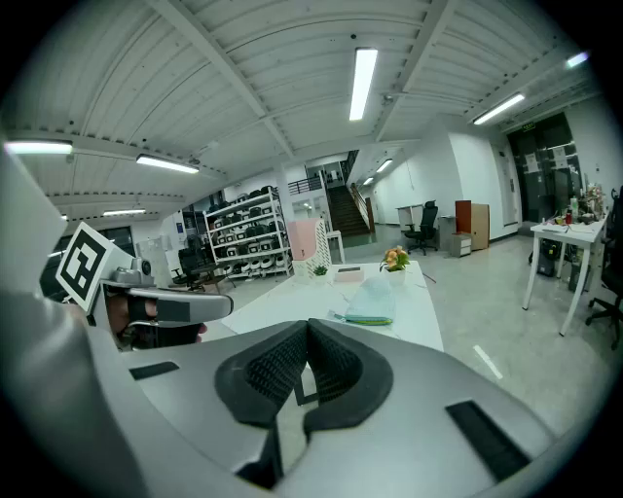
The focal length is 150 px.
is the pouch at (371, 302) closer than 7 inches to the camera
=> No
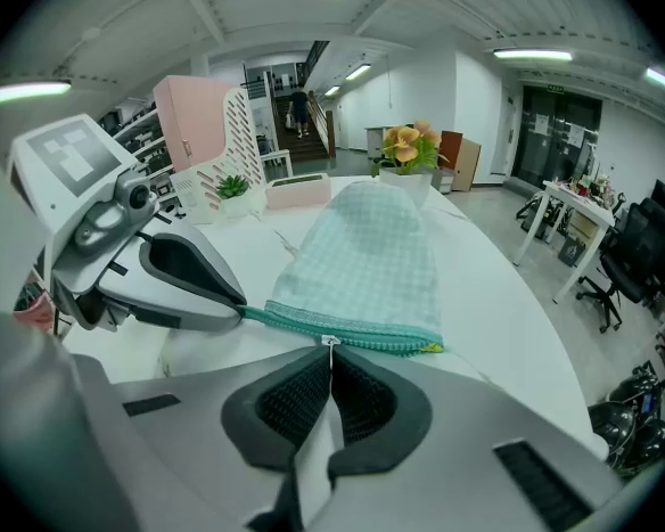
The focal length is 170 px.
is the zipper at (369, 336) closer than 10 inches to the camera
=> Yes
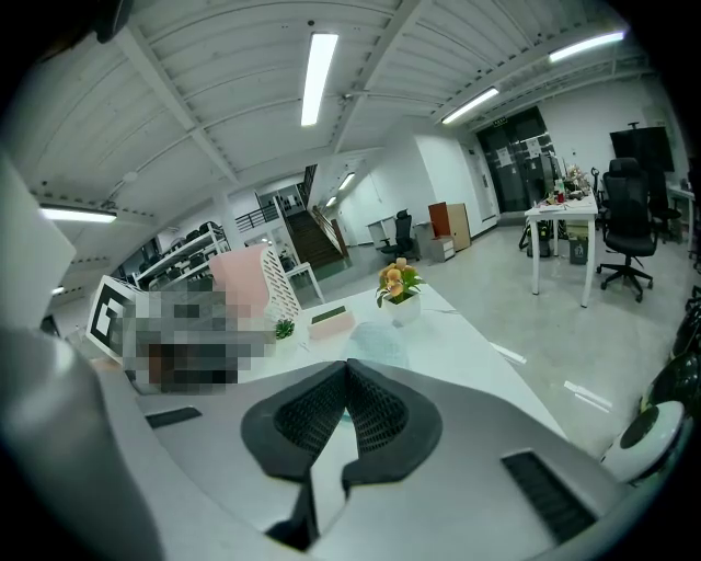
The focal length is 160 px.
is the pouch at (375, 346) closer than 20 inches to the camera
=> Yes
